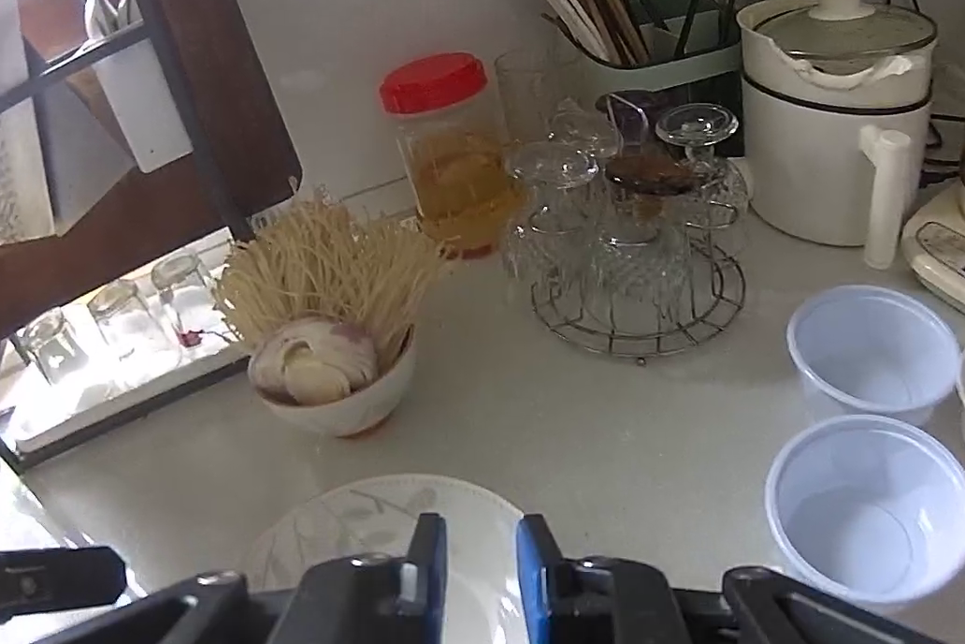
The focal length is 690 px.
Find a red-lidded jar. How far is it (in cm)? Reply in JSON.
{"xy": [440, 104], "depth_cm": 54.7}
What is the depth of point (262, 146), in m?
0.544
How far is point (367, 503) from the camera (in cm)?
38.1
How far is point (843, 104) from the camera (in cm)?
44.4
